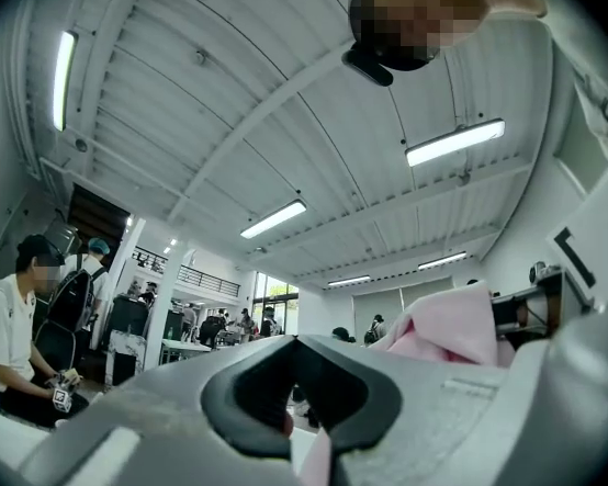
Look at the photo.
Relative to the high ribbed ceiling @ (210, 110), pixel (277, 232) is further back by 172 cm.
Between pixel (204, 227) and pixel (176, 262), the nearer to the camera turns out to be pixel (176, 262).
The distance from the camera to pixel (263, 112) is 114 cm.
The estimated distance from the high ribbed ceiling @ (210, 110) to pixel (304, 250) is 280 cm.
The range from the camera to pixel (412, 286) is 426 cm.
